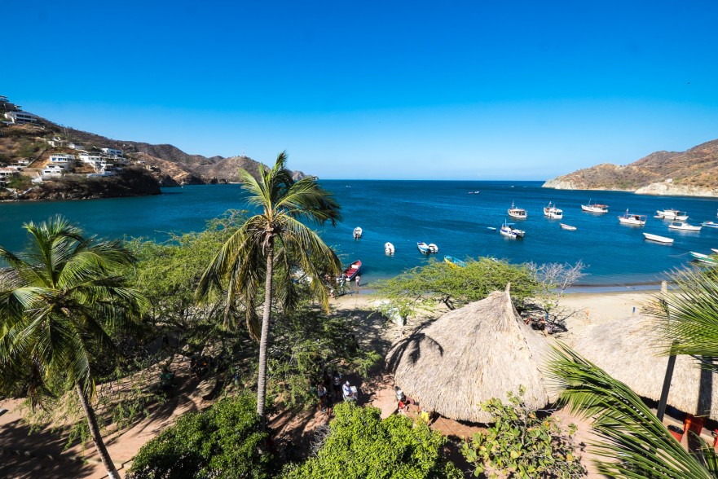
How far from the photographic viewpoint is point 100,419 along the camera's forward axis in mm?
9797

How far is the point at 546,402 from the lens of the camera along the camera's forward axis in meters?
9.68

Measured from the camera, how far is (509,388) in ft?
31.2

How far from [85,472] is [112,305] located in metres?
6.71

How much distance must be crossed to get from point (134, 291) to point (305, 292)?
6.60 m

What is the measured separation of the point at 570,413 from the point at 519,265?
18.4 m

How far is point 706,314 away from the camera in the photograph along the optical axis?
2.81m

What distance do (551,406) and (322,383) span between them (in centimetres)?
806

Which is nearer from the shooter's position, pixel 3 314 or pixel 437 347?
pixel 3 314

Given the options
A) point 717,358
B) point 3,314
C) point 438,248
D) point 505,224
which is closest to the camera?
point 717,358

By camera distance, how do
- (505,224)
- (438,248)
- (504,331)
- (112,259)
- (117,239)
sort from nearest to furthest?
(112,259) → (117,239) → (504,331) → (438,248) → (505,224)

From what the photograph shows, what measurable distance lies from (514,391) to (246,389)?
867 centimetres

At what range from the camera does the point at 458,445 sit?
371 inches

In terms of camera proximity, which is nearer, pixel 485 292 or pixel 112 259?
pixel 112 259

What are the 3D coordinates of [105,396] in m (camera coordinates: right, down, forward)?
(-8.24, 5.10, 10.00)

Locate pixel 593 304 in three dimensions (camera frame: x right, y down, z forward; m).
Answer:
(18.64, 5.15, 24.42)

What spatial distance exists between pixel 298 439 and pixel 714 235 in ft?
273

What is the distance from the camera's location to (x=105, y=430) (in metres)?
10.2

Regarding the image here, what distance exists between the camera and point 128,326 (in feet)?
20.9

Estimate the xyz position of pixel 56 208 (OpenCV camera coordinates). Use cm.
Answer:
(-6662, -673, 6775)

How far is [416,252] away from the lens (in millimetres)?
41594

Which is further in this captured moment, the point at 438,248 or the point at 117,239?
the point at 438,248

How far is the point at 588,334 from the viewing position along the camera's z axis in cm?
1288
